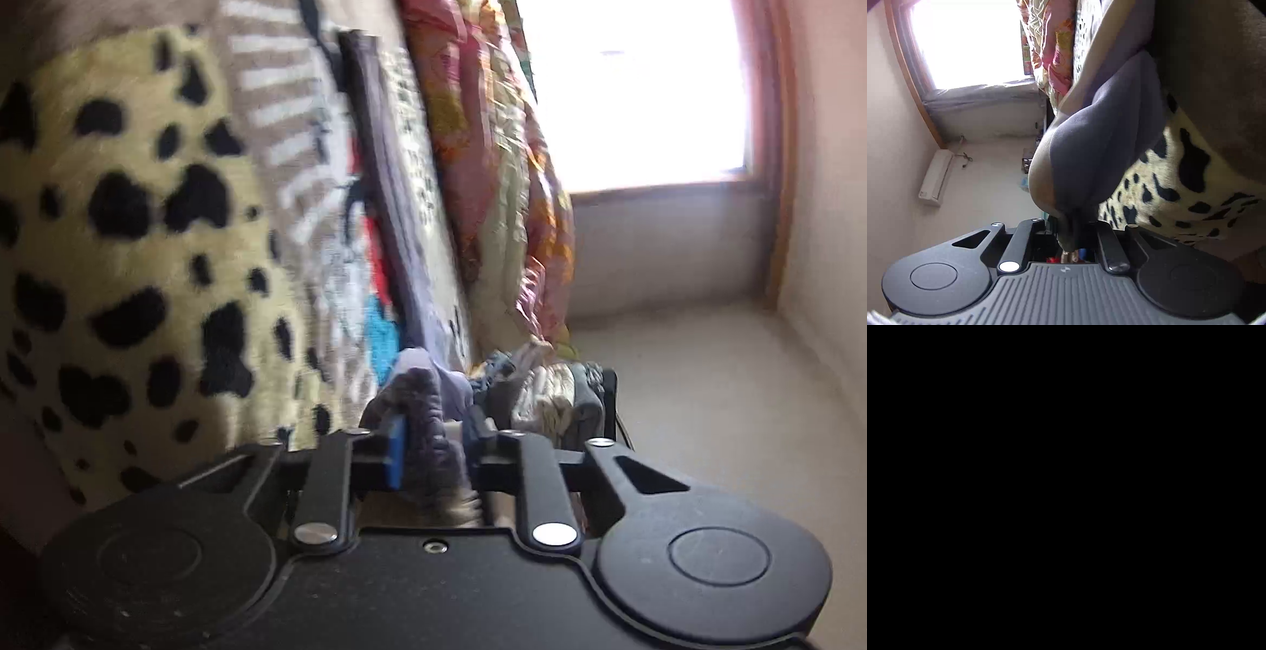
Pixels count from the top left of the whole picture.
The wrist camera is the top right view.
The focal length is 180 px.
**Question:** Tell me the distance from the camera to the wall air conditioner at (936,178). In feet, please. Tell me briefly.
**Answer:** 6.2 feet or so.

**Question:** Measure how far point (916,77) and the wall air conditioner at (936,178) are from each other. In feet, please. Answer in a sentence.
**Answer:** My estimate is 4.4 feet.

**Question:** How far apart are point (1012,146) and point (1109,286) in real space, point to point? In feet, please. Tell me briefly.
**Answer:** About 8.1 feet, straight-line.

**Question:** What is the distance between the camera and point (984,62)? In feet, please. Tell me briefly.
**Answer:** Around 5.4 feet.

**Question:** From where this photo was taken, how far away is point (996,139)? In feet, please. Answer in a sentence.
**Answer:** It's 8.0 feet away.

